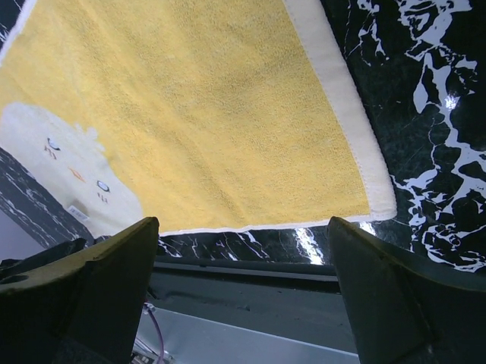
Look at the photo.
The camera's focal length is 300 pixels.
1. Would the hand remain short of the white label at pixel <71, 208> following a 400 mm forward move along its axis? True or false?
false
2. Would the hand remain short of the yellow towel at pixel <186, 113> following a 80 mm forward move along its axis? True or false?
true
3. Figure out whether the yellow towel at pixel <186, 113> lies left or right of the hand.
Left for the yellow towel at pixel <186, 113>.
4. The white label at pixel <71, 208> is on the left or the right of the end effector?
Left, I think.
